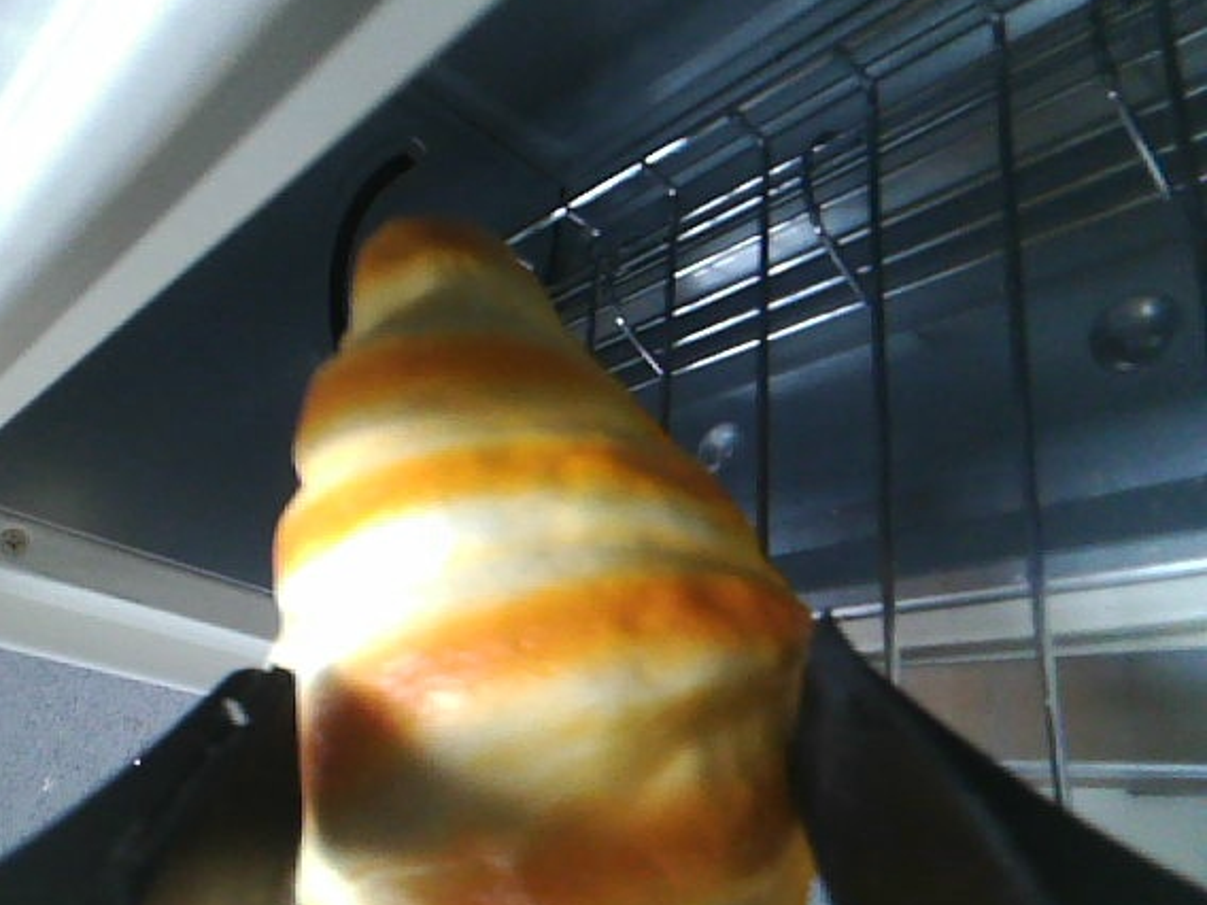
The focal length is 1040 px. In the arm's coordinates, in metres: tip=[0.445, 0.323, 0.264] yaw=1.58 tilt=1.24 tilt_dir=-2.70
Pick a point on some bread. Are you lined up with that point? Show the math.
Bread: at (542, 640)
Spot straight below the gripper: (547, 738)
Gap right in the picture ≈ 0.012 m
Gap up in the picture ≈ 0.003 m
Picture right, in the arm's axes = (cos(yaw), sin(yaw)) = (cos(1.58), sin(1.58)) = (-0.009, 1.000)
Picture up, in the arm's axes = (-sin(yaw), cos(yaw)) = (-1.000, -0.009)
Move = gap right · picture right + gap up · picture up = 0.012 · (-0.009, 1.000) + 0.003 · (-1.000, -0.009) = (-0.003, 0.012) m
New position = tip + move = (0.445, 0.323) + (-0.003, 0.012) = (0.442, 0.335) m
Length of the move = √((-0.003)² + 0.012²) = 0.012 m
Lined up (within 0.02 m)? 0.012 < 0.02, so yes
